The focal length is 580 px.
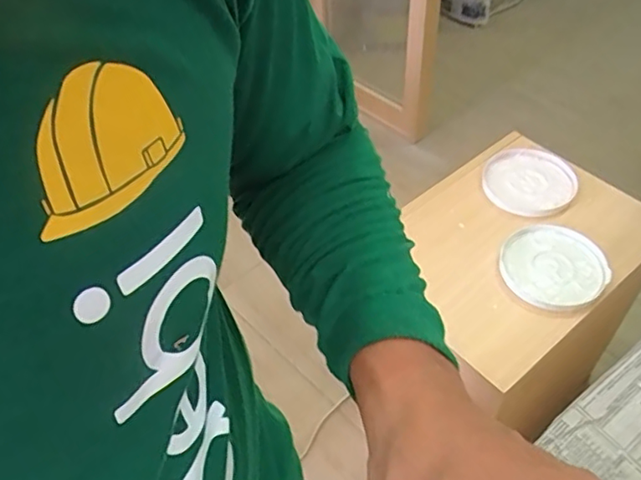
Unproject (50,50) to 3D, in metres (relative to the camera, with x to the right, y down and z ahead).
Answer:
(-0.082, -0.058, 0.178)

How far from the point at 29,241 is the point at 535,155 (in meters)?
1.165

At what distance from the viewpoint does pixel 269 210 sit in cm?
38.9

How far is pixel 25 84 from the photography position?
0.174 meters

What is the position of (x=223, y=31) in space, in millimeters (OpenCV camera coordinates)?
(-39, -85, 239)

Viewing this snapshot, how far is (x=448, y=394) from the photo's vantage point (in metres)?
0.261

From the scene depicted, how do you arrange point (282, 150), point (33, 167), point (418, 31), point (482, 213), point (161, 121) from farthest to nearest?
point (418, 31)
point (482, 213)
point (282, 150)
point (161, 121)
point (33, 167)

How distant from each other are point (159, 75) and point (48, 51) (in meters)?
0.040

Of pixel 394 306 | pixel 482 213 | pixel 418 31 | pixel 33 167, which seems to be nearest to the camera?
pixel 33 167

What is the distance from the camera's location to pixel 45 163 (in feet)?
0.600

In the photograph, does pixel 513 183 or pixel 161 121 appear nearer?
pixel 161 121

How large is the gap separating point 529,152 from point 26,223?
46.29 inches

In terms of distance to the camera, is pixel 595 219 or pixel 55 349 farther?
pixel 595 219

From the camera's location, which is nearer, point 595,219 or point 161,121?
point 161,121

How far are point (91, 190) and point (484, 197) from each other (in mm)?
1022

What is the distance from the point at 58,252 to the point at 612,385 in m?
0.513

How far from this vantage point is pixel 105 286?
0.674 ft

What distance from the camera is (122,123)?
0.199 meters

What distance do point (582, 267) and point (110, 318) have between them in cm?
95.2

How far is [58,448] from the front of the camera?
0.219m

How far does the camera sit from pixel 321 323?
31.8 cm

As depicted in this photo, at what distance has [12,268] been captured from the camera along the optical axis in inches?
7.21

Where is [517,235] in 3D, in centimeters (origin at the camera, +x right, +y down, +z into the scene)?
(35.9, -0.8, 106.6)
